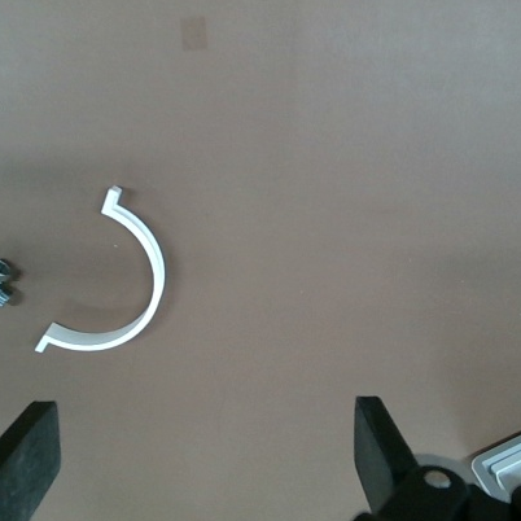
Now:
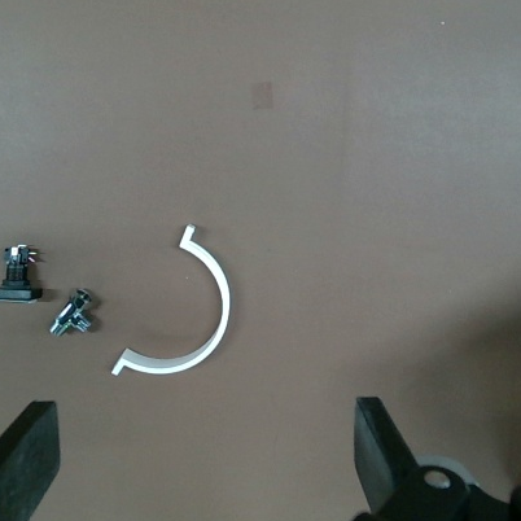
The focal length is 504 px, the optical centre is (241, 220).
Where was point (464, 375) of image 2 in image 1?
[422, 347]
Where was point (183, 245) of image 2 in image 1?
[106, 211]
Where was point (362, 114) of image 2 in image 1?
[312, 56]
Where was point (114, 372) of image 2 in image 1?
[38, 350]
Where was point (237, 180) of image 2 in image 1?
[168, 135]
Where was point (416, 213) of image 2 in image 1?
[374, 171]
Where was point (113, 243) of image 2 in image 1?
[29, 207]
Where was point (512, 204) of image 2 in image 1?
[484, 161]
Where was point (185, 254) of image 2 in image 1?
[110, 221]
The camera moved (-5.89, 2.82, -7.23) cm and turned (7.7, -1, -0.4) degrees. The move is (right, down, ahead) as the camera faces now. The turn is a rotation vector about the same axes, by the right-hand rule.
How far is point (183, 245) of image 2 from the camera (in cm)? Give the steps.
In image 1: (106, 211)
Lens distortion: small
With the camera's turn undone = (106, 211) rotated by (-7.7, 1, 0.4) degrees = (114, 278)
Shift in x = 114 - 183 = -69 px
Pixels from centre = 114 - 241 = -127 px
Depth = (focal length * move right - pixels from centre * move ahead) / shift = (504 * (-5.89) - (-127) * (-7.23)) / (-69) = (-2968.56 - 918.21) / (-69) = -3886.77 / (-69) = 56.3 cm
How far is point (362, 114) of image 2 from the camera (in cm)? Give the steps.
In image 1: (312, 56)
Lens distortion: small
With the camera's turn undone = (312, 56) rotated by (-7.7, 1, 0.4) degrees = (319, 128)
Shift in x = 319 - 362 = -43 px
Pixels from centre = 319 - 241 = 78 px
Depth = (focal length * move right - pixels from centre * move ahead) / shift = (504 * (-5.89) - 78 * (-7.23)) / (-43) = (-2968.56 - (-563.94)) / (-43) = -2404.62 / (-43) = 55.9 cm
